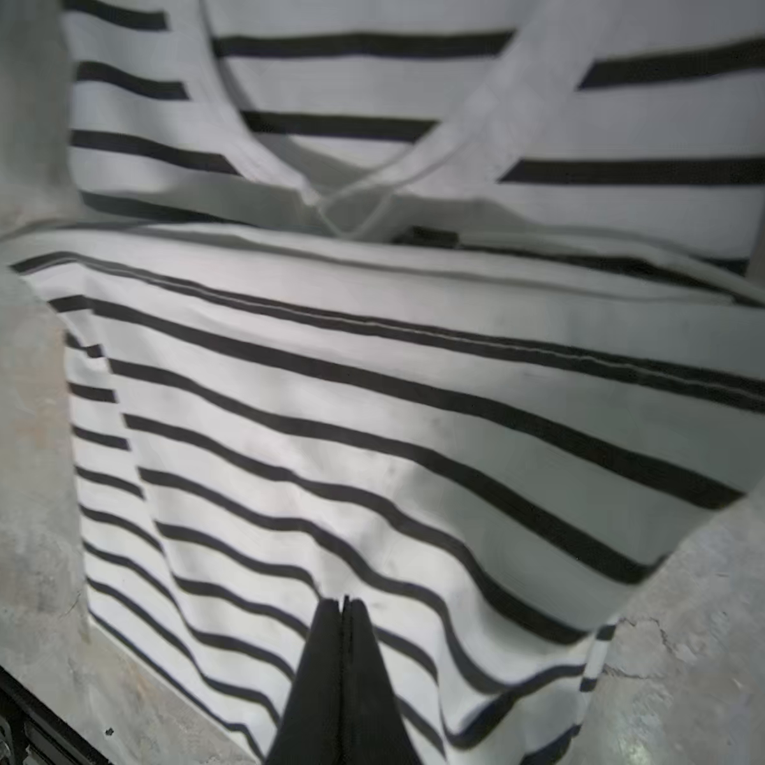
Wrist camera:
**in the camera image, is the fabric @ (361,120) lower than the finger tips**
No.

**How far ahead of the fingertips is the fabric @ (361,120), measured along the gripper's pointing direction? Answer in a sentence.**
The gripper's remaining advance to be level with the fabric @ (361,120) is 2.6 in.

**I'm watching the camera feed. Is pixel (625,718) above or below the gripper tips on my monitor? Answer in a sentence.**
Pixel (625,718) appears below the gripper tips in the picture.

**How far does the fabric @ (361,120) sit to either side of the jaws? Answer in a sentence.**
For the fingers to line up with the fabric @ (361,120), the hand should shift 0.3 in to the right.

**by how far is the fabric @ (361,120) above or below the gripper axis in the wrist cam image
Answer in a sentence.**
In the gripper frame, the vertical correction needed to align with the fabric @ (361,120) is 3.7 in up.

